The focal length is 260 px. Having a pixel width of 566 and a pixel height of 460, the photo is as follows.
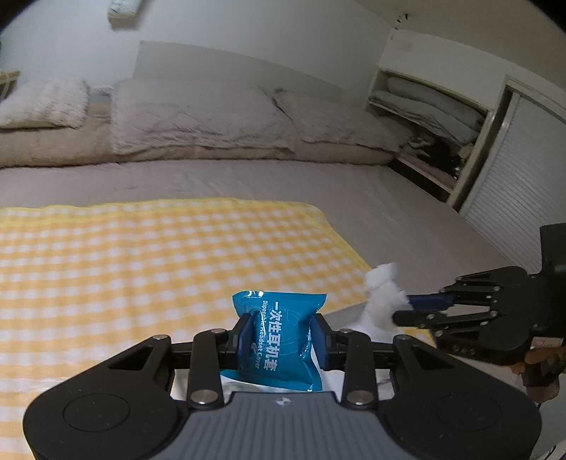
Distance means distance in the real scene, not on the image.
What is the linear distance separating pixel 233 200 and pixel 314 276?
0.298 metres

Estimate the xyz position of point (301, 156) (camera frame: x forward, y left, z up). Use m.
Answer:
(1.066, -0.079, 0.436)

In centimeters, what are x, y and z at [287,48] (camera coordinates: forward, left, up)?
(103.3, -2.1, 107.1)

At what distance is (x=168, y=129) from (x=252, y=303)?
81.6cm

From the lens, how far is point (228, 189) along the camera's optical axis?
27.87 inches

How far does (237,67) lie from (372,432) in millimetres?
1364

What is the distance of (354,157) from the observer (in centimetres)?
124.0

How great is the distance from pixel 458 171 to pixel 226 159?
1239mm

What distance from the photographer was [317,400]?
0.061 meters

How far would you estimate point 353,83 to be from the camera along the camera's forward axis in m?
1.360

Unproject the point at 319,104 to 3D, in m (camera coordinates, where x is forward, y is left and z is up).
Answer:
(1.176, -0.185, 0.784)

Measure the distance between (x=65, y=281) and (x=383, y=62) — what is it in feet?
6.357

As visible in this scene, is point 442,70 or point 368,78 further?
point 368,78

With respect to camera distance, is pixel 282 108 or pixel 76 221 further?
pixel 282 108

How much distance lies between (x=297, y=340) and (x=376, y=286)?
14.7cm

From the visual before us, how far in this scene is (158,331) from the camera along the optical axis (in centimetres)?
32.1

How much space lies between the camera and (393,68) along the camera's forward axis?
1251 mm

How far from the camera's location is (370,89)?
56.21 inches

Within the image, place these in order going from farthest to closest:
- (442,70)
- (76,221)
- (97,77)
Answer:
(442,70), (97,77), (76,221)

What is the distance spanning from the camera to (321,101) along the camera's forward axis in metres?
1.225

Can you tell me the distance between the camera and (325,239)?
64.2 cm

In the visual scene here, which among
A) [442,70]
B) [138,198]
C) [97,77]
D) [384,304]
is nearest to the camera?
[384,304]

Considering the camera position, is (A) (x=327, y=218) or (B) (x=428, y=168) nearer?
(A) (x=327, y=218)
